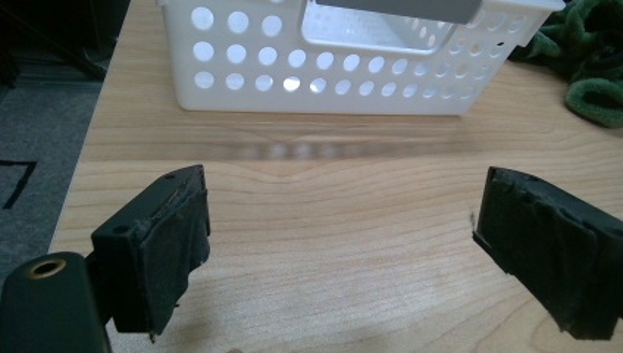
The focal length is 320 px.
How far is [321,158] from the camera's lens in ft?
0.556

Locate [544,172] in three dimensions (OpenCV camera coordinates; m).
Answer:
(0.152, -0.003, 0.206)

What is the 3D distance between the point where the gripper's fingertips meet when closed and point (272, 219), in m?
0.037

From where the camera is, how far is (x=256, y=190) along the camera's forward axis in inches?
5.74

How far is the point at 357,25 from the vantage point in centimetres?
29.5

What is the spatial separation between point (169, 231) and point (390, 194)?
0.384ft

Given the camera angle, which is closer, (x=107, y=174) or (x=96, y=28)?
(x=107, y=174)

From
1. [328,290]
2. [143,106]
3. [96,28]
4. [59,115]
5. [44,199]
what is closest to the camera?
[328,290]

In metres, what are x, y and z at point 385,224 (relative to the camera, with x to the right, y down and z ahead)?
(0.035, 0.022, 0.149)

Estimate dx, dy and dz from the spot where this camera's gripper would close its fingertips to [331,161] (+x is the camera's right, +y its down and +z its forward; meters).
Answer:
(0.001, -0.016, 0.057)

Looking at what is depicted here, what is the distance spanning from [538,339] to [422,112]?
14.0 centimetres

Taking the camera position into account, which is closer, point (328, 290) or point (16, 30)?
point (328, 290)

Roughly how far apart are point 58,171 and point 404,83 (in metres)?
1.022

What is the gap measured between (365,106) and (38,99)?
1.265 metres

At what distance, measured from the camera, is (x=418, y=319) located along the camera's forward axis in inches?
4.78

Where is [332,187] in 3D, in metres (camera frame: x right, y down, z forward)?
(0.010, 0.005, 0.157)

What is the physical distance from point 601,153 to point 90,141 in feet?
1.100

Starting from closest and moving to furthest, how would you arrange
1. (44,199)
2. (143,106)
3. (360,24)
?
(143,106), (360,24), (44,199)

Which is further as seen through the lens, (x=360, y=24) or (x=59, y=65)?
(x=59, y=65)

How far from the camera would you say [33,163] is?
873 millimetres

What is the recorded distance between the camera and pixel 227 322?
0.349 feet

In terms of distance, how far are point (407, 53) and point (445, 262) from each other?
4.29 inches

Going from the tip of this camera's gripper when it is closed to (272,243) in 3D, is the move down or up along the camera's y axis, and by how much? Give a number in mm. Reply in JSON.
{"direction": "down", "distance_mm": 20}

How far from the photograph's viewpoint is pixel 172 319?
104 millimetres

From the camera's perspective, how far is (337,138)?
18.3 centimetres

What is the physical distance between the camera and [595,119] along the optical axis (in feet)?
0.890

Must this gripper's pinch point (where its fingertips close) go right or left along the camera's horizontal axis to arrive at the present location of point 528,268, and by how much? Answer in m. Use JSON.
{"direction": "right", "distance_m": 0.044}
